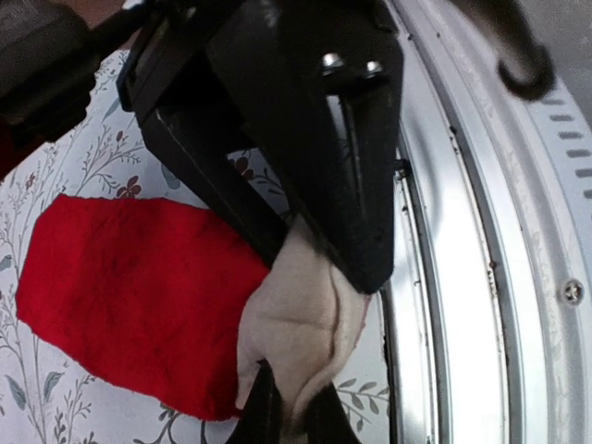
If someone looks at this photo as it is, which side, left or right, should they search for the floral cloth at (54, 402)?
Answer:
Left.
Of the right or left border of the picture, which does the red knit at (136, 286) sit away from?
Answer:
Right.
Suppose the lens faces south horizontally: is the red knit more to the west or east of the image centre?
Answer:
East.
